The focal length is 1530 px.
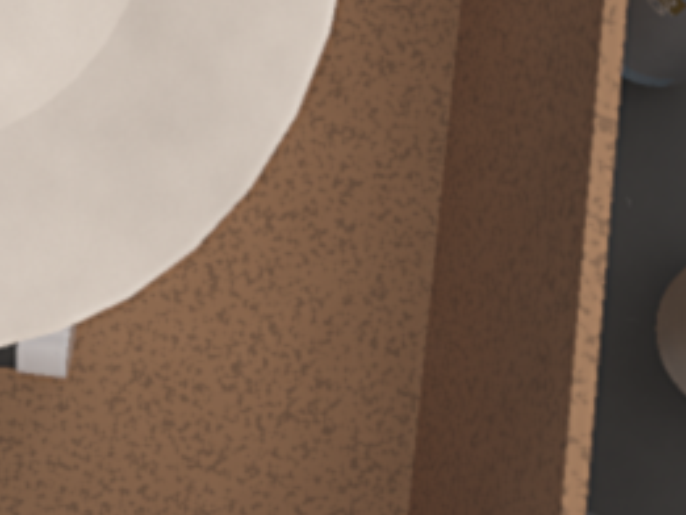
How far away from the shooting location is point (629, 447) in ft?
1.928

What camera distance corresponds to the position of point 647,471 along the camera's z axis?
58.7 centimetres

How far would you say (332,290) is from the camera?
1.898 ft

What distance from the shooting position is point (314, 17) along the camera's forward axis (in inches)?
15.08

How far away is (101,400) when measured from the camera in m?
0.564
